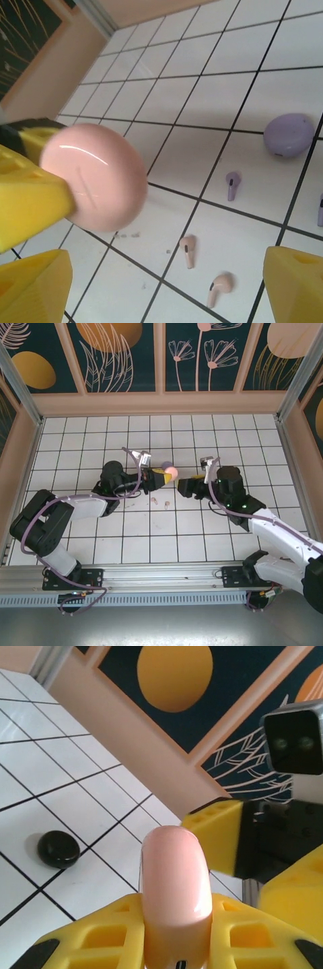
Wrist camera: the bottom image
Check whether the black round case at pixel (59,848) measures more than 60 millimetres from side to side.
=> Nope.
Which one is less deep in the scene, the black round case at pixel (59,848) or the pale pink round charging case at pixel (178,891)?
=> Closer: the pale pink round charging case
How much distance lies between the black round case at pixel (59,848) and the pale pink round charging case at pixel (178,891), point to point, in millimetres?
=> Best guess: 269 millimetres.
